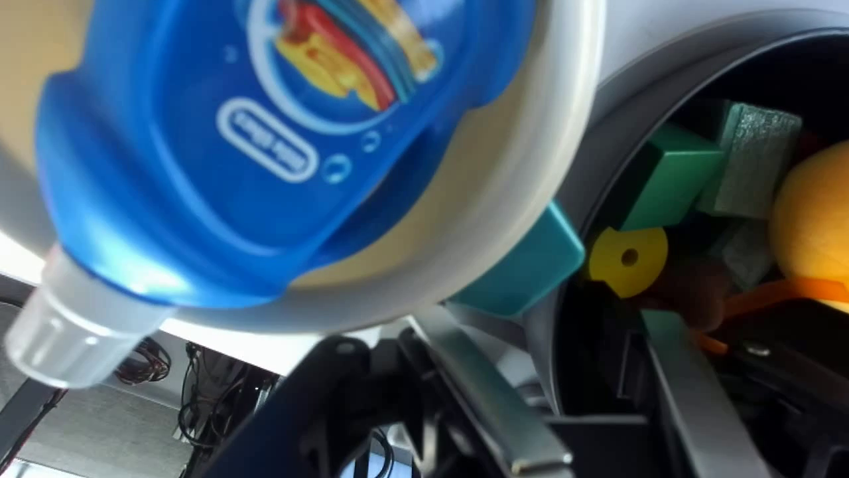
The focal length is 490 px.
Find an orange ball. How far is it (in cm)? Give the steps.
Location: (809, 223)
Endpoints: (809, 158), (809, 277)
Apparent span = 277 - 158 = 119 px
True span ~ 4.1 cm
Distance = focal length * true span / apparent span = 490 * 4.1 / 119 = 16.9 cm
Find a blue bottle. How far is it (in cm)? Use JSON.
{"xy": [249, 118], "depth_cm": 7.7}
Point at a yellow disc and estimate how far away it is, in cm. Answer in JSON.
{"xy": [626, 263], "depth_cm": 19.4}
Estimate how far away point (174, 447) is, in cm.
221.6
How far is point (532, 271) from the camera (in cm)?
11.0
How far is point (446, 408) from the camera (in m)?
0.087
